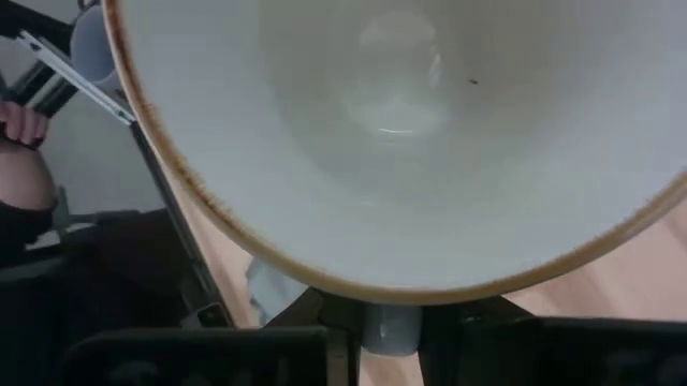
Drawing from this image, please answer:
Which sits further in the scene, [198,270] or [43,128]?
[43,128]

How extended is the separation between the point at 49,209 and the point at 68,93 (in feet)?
0.887

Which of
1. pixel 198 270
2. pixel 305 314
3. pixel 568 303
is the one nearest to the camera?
pixel 305 314

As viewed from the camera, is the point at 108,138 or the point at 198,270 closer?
the point at 198,270

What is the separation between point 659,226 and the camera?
12.27 inches

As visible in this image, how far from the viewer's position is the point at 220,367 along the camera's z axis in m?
0.036

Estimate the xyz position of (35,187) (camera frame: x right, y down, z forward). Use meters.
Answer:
(-0.574, -0.013, 0.642)

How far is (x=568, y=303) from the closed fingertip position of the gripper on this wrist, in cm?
32.0

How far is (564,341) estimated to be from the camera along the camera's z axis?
35 millimetres

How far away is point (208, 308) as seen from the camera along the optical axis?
1.446 ft

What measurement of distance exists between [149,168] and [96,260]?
1.493 feet

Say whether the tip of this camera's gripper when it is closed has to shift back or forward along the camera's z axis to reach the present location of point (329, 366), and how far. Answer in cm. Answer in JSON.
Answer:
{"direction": "back", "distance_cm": 7.0}

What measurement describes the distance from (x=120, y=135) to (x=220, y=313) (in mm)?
315

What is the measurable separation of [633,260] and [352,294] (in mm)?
367

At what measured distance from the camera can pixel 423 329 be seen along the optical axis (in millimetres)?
76

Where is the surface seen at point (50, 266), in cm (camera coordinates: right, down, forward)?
(-64.0, 15.8, 75.3)

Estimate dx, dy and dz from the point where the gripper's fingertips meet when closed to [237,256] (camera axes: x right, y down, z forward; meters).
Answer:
(-0.151, 0.064, 0.350)

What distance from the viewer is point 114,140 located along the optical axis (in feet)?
1.766

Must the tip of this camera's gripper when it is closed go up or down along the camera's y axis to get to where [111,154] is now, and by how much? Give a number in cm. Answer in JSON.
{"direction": "up", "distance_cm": 8.1}

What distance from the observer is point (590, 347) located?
0.035 meters

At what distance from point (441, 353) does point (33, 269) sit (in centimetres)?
95.8

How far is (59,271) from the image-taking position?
74.4 centimetres

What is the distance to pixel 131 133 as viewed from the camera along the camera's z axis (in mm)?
517

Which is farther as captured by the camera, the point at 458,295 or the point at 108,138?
the point at 108,138

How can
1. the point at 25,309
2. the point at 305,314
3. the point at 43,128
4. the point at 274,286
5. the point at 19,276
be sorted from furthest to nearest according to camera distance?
the point at 19,276 > the point at 25,309 > the point at 43,128 > the point at 274,286 > the point at 305,314

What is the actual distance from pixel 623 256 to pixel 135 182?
2.017ft

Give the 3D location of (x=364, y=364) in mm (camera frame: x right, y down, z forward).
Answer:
(24, 197, 403)
